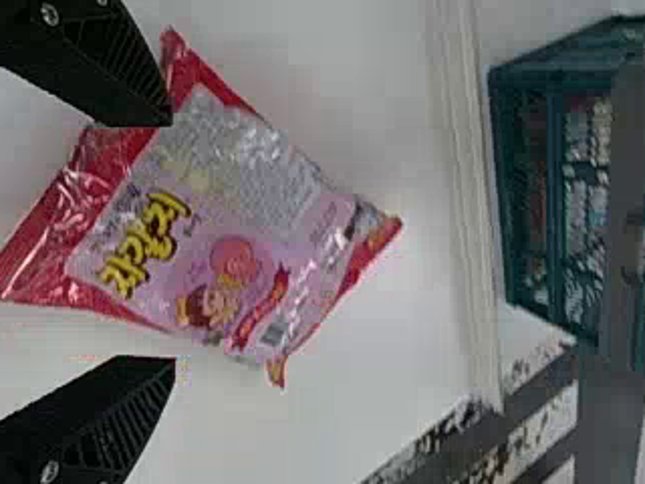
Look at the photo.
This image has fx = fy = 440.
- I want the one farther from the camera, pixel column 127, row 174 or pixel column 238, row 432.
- That's pixel column 238, row 432.
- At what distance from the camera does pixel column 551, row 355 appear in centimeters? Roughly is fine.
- Close to 220 cm.
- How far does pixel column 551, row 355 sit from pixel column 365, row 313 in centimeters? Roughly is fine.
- Roughly 215 cm in a straight line.
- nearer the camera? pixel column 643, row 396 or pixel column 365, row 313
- It looks like pixel column 365, row 313 is nearer.
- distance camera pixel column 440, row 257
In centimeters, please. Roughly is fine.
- Approximately 47 cm.
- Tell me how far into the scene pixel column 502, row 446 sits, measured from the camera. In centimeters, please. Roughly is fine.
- Roughly 227 cm.
